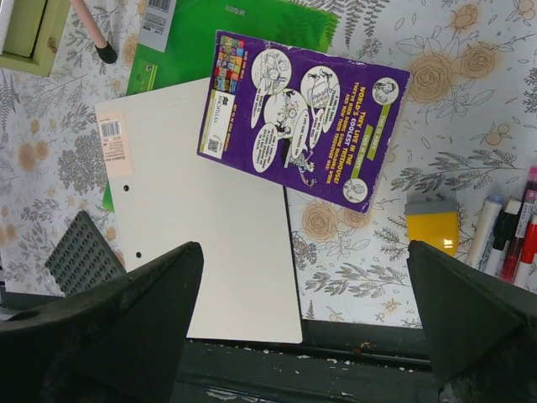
Q1. Lowering the maximum range of a depth filter until one of the worn book at <304, 105> or the dark grey studded baseplate at <84, 264> is dropped, which goes first? Answer in JSON.
A1. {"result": "the dark grey studded baseplate"}

Q2. Would the dark grey studded baseplate at <84, 264> have to shift right in the image to move horizontally toward the white folder at <190, 201>? Answer in JSON.
A2. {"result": "yes"}

Q3. If x runs from the photo's left edge rightward, is the white folder at <190, 201>'s x minus the dark grey studded baseplate at <84, 264>'s x positive? Answer in JSON.
A3. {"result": "yes"}

Q4. A horizontal line sweeps down the photo from the top edge. Which of the white folder at <190, 201> or the worn book at <304, 105> does it touch first? Answer in JSON.
A4. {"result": "the worn book"}

